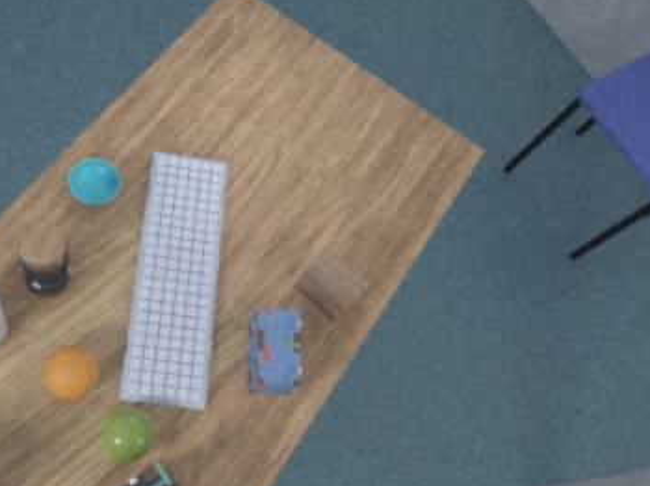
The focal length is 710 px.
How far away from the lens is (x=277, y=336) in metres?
1.067

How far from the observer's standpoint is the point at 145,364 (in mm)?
1041

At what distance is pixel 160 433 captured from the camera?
3.356 feet

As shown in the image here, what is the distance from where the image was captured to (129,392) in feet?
3.333

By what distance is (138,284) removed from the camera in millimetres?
1093

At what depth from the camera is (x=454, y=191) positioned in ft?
4.499

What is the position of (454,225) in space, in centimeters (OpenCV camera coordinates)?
(43.5, -5.9, 252.7)

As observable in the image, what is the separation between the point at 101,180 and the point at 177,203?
134mm

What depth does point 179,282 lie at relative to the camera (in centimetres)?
111.2

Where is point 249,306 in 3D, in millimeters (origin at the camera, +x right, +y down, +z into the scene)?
(-122, 104, 1151)

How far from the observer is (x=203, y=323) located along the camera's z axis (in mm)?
1096

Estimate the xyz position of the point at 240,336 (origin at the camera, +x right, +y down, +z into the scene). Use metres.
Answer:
(-0.134, 0.150, 1.124)

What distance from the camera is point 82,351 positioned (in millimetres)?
975
